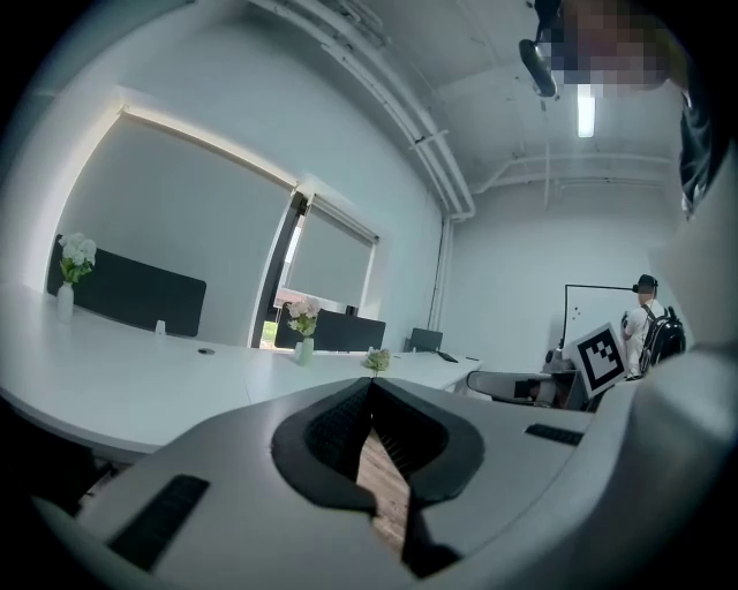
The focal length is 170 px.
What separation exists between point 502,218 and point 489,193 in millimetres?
529

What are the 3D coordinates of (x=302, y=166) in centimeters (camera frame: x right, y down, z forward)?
(-37.5, -74.0, 84.0)

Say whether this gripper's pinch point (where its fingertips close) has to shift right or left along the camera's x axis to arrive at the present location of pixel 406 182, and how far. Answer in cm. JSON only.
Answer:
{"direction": "right", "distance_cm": 39.4}

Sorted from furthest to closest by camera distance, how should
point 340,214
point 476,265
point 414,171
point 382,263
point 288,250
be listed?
point 476,265 > point 414,171 > point 382,263 > point 340,214 > point 288,250

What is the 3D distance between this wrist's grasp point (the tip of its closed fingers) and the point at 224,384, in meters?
0.501

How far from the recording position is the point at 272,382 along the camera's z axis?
47.4cm

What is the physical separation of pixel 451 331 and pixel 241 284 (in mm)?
2332

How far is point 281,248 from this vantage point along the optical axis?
1.037 m

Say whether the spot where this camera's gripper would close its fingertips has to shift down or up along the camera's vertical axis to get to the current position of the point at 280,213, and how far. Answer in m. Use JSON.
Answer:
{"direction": "up", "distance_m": 0.534}

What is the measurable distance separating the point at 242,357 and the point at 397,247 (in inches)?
54.74

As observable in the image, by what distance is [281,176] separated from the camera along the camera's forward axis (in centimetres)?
88.4

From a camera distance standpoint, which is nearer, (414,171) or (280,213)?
(280,213)

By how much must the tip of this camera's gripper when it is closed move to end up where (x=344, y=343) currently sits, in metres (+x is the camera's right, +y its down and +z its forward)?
(-0.155, 0.258, 0.953)

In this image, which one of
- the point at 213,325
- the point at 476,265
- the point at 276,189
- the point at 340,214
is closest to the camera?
the point at 213,325

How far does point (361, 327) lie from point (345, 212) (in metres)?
0.871

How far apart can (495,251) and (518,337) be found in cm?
113.8

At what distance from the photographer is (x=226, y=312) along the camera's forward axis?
2.467ft

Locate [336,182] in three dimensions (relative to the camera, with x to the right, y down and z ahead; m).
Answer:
(-0.206, -0.730, 1.014)

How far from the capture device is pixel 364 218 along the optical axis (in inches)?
51.23

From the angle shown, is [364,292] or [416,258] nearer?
[364,292]

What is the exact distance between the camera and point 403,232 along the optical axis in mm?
1588

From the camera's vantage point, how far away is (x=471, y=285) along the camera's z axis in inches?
84.52

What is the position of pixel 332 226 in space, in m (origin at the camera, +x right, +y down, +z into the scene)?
(-0.263, -0.511, 1.244)

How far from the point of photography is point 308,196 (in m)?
1.103

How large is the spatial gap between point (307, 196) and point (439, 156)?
1.693m

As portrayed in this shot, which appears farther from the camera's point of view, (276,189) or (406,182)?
(406,182)

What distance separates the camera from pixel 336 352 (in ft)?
3.373
